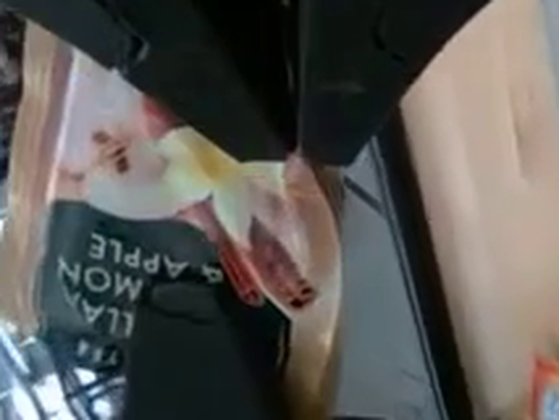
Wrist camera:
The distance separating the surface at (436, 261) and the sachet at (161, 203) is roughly 41.2 cm.
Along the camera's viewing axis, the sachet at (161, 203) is 12.4 cm out.
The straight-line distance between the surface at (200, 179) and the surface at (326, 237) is 1.9 cm.
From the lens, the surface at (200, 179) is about 12.1 cm away.
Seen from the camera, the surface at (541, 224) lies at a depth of 38.1 cm.
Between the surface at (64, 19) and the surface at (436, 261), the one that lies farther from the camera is the surface at (436, 261).
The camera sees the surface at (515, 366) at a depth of 47.3 cm.
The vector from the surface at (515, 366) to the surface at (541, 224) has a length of 12.5 cm.
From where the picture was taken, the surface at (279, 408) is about 12.2 cm away.
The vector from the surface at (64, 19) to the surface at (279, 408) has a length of 7.0 cm.
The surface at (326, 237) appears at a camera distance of 11.6 cm.
